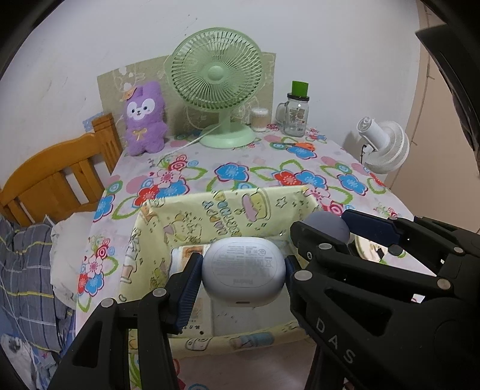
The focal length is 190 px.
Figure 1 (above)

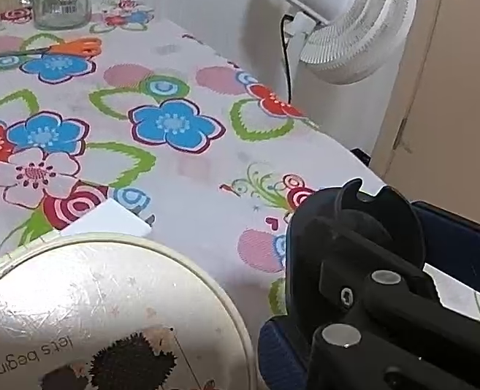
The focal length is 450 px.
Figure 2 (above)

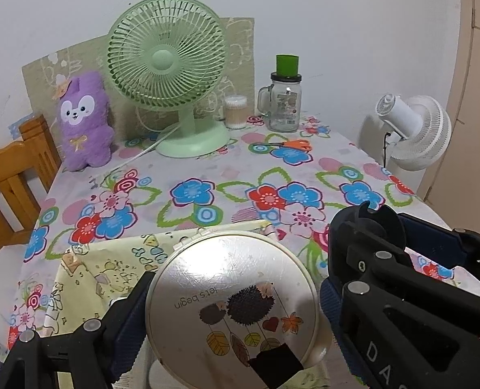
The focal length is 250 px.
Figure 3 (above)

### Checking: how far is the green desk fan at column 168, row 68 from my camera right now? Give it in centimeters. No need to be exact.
35

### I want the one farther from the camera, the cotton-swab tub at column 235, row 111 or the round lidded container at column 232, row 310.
cotton-swab tub

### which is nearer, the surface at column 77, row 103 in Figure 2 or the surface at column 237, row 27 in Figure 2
surface at column 77, row 103 in Figure 2

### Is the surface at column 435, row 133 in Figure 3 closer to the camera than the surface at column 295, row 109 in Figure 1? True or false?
false

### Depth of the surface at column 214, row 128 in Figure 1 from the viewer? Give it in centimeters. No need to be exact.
49

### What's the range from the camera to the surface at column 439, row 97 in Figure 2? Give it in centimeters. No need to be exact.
121

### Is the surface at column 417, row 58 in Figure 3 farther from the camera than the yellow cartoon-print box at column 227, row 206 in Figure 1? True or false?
true

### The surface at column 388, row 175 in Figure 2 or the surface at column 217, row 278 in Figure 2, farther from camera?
surface at column 388, row 175 in Figure 2

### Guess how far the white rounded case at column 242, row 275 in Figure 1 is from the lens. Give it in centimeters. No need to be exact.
10

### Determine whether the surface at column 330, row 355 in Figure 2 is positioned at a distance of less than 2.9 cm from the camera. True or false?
false

